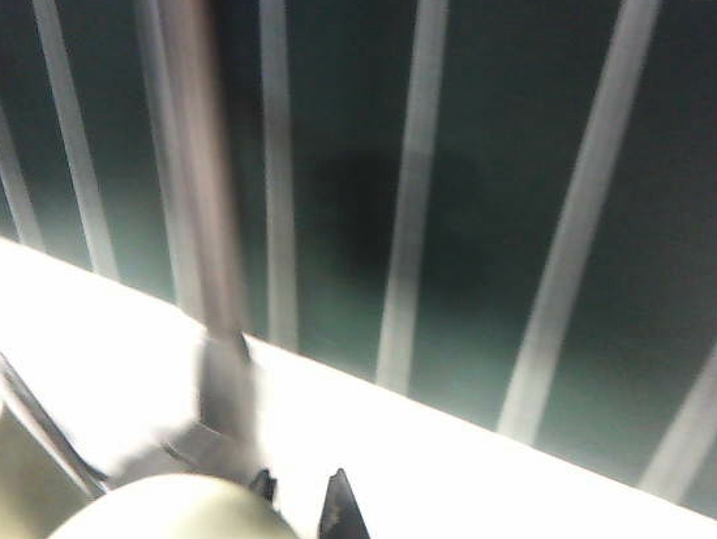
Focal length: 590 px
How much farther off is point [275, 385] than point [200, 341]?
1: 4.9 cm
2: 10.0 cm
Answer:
2
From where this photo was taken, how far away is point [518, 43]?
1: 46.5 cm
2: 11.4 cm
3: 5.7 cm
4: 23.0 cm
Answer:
4
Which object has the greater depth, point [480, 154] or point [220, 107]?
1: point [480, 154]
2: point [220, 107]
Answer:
1
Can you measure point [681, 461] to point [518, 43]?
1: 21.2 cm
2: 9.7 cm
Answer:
1
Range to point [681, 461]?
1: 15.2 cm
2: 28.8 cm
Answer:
2
